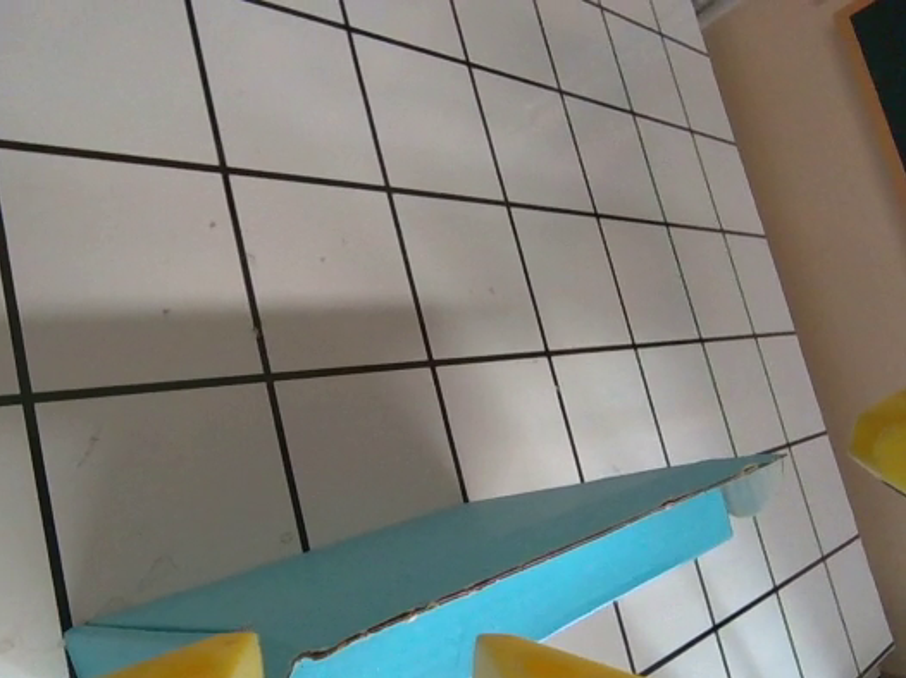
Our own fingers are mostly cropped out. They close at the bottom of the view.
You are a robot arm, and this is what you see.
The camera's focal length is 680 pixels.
Operator: how far till the fingertips are even with the paper box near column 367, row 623
Use m.
Robot: 0.039 metres
Operator: For this frame, decide whether the end effector is aligned with the paper box to within 0.05 metres. (yes/no)
Robot: yes
